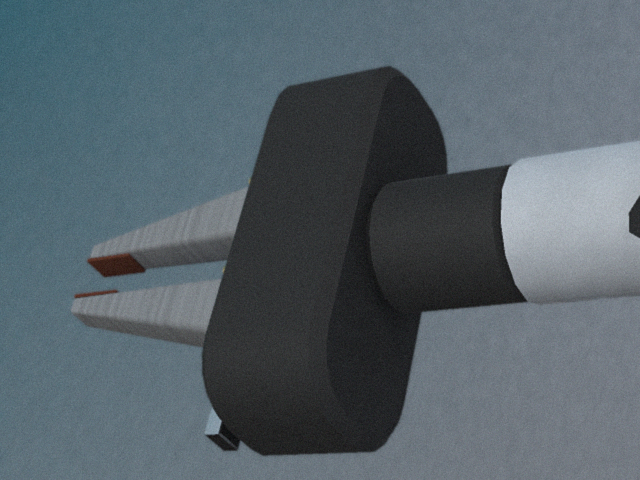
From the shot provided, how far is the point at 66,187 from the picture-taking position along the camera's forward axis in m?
2.251

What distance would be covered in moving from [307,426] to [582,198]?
0.328 feet

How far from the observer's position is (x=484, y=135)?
7.755 ft

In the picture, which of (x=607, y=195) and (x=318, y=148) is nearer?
(x=607, y=195)

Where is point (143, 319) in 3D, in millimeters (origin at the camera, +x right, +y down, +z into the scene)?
(-58, 26, 432)

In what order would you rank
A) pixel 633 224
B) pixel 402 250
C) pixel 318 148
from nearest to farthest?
pixel 633 224, pixel 402 250, pixel 318 148

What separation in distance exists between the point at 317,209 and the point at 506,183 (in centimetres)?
5.8

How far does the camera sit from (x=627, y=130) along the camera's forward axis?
237.9 centimetres

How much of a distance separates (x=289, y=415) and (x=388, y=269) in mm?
52

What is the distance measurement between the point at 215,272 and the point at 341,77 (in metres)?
1.701

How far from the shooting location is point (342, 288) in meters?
0.375

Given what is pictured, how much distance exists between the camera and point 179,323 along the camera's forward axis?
42.1 cm

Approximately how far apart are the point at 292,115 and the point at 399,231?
0.063 m

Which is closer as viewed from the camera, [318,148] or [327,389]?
[327,389]

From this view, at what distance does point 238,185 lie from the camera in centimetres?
226.0

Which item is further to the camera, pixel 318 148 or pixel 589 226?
pixel 318 148

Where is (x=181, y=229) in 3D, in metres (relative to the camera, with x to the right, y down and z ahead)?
(-0.047, -0.004, 0.448)

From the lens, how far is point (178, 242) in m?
0.446

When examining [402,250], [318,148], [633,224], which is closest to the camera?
[633,224]

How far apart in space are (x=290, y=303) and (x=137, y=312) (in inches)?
3.20

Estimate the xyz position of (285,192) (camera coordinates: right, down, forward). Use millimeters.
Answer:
(-11, -14, 401)

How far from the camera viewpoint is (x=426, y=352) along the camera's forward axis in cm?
199.9

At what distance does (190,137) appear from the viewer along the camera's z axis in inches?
92.48
